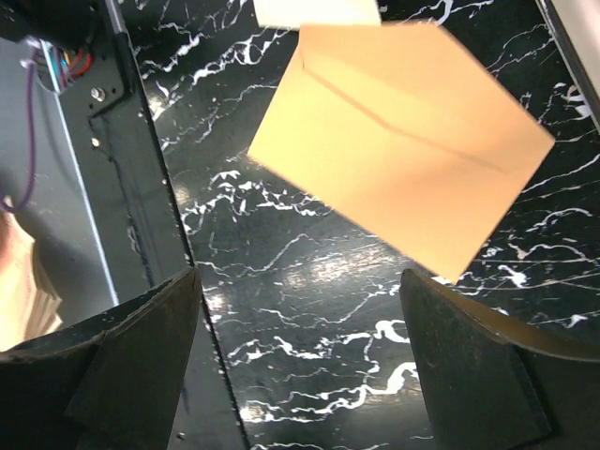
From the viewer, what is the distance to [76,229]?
0.456m

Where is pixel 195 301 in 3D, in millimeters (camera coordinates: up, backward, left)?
(-28, -143, 42)

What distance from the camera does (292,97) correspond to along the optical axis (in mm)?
326

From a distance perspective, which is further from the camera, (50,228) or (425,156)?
(50,228)

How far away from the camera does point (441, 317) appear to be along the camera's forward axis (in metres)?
0.106

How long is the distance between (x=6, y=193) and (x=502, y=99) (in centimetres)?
61.5

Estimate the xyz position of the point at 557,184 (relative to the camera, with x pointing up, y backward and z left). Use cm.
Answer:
(3.2, -25.9, -18.1)

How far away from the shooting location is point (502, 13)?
0.864 feet

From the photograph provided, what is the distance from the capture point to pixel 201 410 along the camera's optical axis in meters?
0.402

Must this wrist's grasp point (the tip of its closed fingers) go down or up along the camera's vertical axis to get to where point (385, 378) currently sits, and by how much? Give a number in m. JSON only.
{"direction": "down", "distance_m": 0.111}

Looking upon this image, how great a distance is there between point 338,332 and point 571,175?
0.718ft

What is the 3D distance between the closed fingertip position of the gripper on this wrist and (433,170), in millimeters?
180

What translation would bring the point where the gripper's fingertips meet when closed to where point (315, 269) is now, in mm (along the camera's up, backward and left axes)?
(-18, -189, -13)

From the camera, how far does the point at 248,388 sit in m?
0.378

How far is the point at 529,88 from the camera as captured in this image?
0.856 ft

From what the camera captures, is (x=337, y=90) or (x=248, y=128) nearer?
(x=337, y=90)

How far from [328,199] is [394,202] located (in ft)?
0.188

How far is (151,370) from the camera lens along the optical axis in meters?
0.102

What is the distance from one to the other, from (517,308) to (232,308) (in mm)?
257

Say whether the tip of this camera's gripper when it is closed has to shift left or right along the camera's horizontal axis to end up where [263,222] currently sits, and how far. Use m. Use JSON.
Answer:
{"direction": "left", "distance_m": 0.037}

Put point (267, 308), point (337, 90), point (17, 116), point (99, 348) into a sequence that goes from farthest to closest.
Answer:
point (17, 116) > point (267, 308) > point (337, 90) > point (99, 348)

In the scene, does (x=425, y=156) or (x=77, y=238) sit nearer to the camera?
(x=425, y=156)

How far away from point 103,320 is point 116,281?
0.384m

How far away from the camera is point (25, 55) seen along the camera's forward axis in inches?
18.40

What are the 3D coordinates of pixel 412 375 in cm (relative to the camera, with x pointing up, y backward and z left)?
(-12.5, -31.1, -9.3)

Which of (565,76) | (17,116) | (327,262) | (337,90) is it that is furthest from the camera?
(17,116)

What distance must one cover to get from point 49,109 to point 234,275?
331 millimetres
